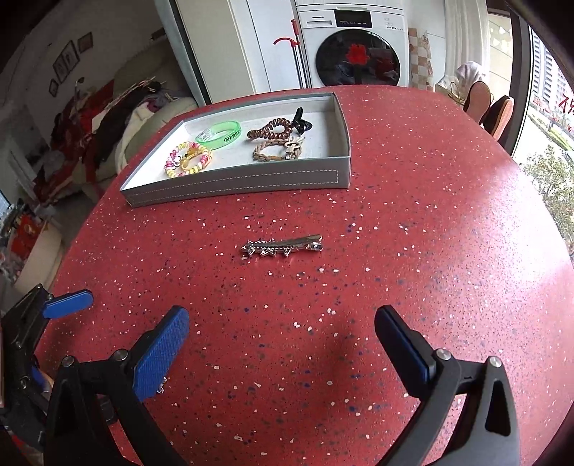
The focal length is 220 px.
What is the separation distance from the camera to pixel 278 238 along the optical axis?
0.181m

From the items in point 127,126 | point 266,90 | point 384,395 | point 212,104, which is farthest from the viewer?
point 266,90

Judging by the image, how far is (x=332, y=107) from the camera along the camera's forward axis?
0.305m

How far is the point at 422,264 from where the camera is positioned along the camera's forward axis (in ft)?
0.464

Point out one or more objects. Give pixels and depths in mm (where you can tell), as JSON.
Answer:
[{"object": "grey tray", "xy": [233, 185], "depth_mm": 213}, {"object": "white washing machine", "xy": [355, 54]}, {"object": "silver hair clip", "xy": [282, 246], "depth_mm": 170}, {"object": "brown coiled hair tie", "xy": [271, 131]}, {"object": "braided tan bracelet", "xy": [274, 151]}, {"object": "translucent green wristband", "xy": [221, 134]}]

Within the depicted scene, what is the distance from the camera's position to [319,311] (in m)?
0.140

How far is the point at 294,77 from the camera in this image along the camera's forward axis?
42.13 inches

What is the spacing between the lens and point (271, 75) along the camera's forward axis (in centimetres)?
107.5

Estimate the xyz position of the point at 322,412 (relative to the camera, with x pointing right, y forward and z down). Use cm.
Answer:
(2.5, 10.1, 9.9)

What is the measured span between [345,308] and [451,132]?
33.6 cm

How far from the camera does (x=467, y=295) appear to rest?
11.7 cm

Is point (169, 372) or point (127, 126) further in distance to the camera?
point (127, 126)

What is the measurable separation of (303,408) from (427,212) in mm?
184

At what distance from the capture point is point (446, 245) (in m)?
0.145

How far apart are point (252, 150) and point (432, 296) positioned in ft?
0.850

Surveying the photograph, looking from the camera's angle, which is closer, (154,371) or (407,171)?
(154,371)

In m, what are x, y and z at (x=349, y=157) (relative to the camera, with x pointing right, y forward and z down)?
(0.058, 0.170, -0.073)

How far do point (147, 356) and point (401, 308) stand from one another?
14.6 cm
